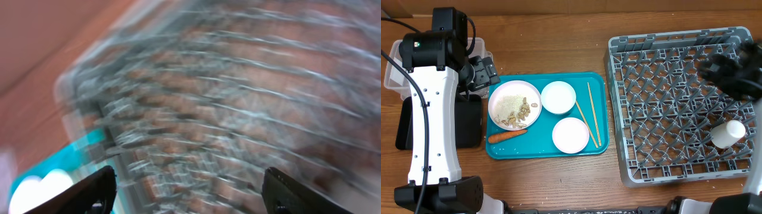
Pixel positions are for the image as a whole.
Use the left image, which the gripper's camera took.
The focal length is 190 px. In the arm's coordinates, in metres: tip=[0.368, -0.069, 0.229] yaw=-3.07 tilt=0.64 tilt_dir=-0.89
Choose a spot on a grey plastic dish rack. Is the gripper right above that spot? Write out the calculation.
Grey plastic dish rack: at (238, 89)
Spot straight below the gripper: (245, 139)
Error right in the picture ≈ -0.009 m
Error up in the picture ≈ 0.080 m
Picture right, in the arm's axes = (cos(yaw), sin(yaw)) = (cos(-3.07), sin(-3.07)) = (-0.997, -0.072)
Picture up, in the arm's axes = (-sin(yaw), cos(yaw)) = (0.072, -0.997)
Move = error right · picture right + error up · picture up = -0.009 · (-0.997, -0.072) + 0.080 · (0.072, -0.997) = (0.015, -0.079) m
Target = tip + move = (0.368, -0.069) + (0.015, -0.079) = (0.383, -0.148) m
Distance to move = √(0.015² + (-0.079)²) = 0.080 m
Lined up (within 0.02 m)? 0.080 ≥ 0.02, so no
